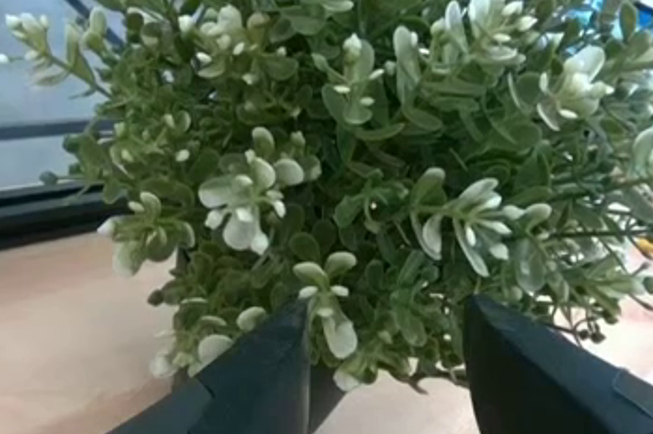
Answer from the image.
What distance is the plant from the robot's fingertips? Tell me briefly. The plant is 4.4 cm away.
